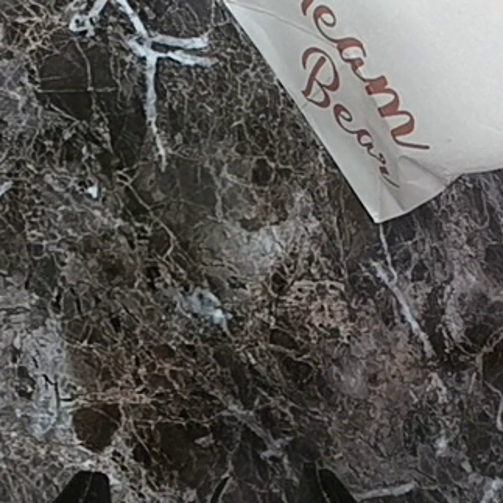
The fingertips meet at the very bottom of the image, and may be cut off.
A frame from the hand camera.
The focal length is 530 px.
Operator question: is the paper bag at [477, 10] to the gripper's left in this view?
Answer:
No
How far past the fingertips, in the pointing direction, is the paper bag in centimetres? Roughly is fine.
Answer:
Roughly 6 cm
